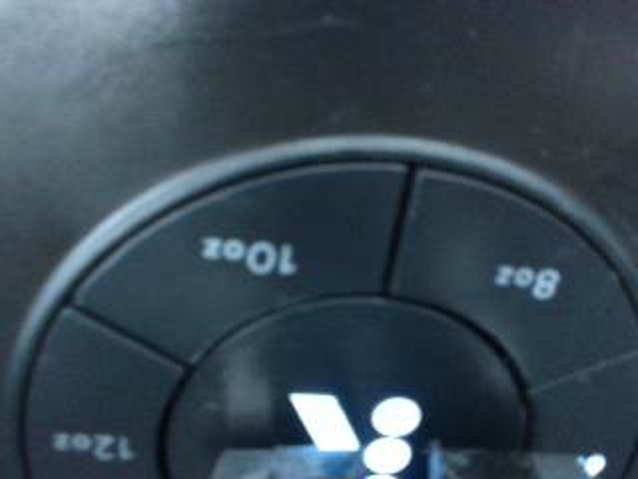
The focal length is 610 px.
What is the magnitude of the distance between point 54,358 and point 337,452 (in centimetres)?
3.0

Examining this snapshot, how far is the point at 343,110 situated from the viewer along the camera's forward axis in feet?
0.17

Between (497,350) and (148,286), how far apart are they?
1.37 inches

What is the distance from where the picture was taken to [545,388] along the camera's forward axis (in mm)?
65

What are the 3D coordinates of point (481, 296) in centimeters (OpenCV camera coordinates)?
(1.5, 0.6, 5.9)

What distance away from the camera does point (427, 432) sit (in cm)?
6.6

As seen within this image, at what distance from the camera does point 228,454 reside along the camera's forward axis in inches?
2.52

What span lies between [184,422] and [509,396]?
0.03m

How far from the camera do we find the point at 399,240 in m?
0.06

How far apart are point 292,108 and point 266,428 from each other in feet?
0.11

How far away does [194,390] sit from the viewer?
2.41 inches

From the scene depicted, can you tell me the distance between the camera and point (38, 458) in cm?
6.2

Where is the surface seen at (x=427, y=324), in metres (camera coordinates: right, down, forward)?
(0.010, 0.008, 0.060)

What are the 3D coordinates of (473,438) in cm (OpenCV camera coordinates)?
(1.6, 2.2, 6.7)

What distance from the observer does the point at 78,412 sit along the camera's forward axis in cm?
6.0

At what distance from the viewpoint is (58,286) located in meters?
0.06
